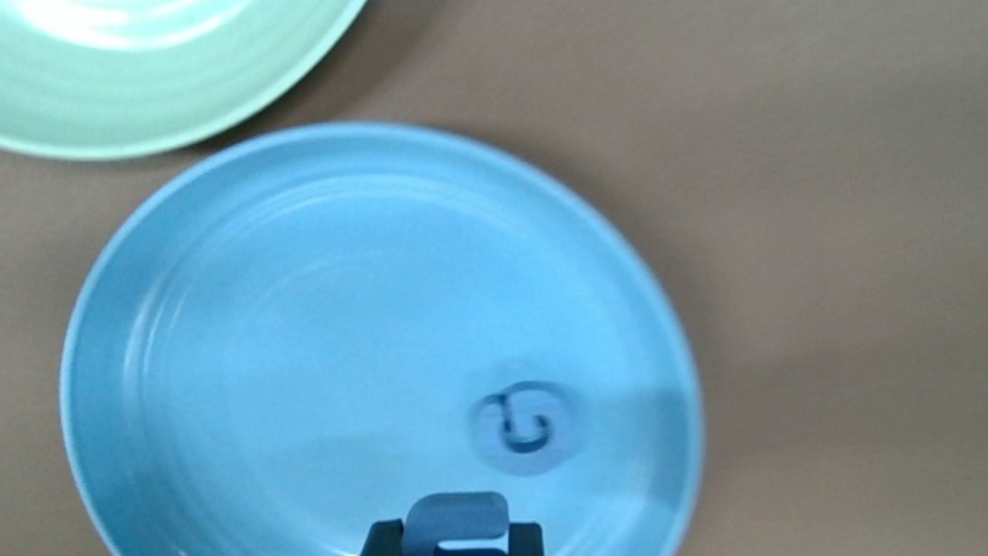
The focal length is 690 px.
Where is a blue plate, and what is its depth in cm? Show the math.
Position in the image: (352, 320)
Opposite edges: (61, 396), (690, 357)
Apparent size = sqrt((690 - 61)**2 + (396 - 357)**2) = 630 px
Actual size ~ 20.3 cm
Depth = focal length * actual size / apparent size = 690 * 20.3 / 630 = 22.2 cm
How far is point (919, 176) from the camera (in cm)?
21.6
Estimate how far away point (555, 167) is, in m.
0.221
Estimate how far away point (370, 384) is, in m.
0.242
